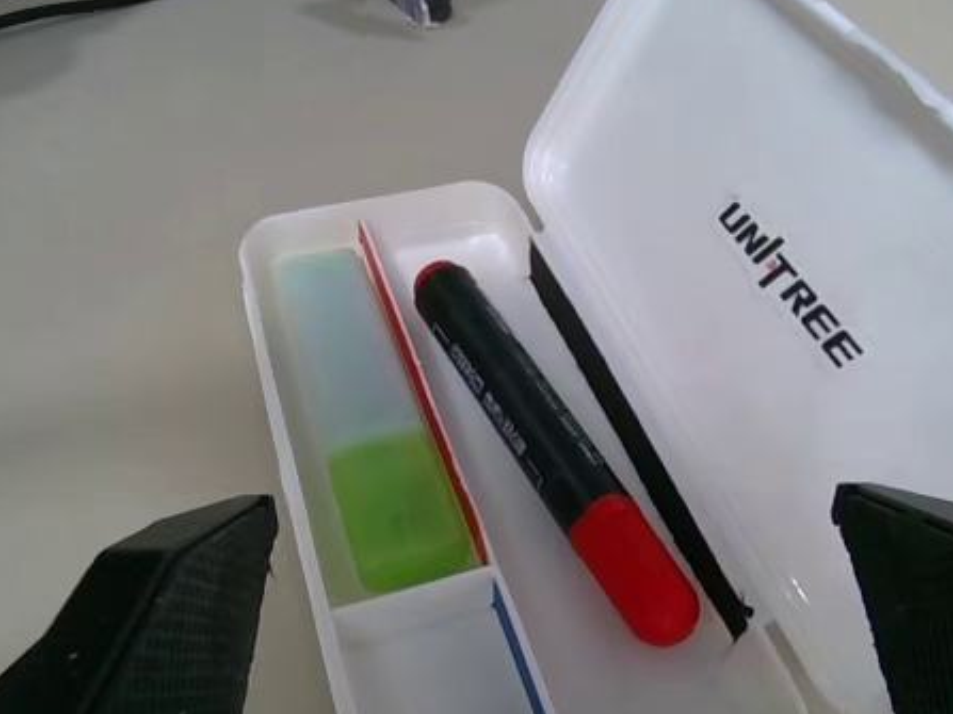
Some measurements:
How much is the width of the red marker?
Approximately 18 millimeters.
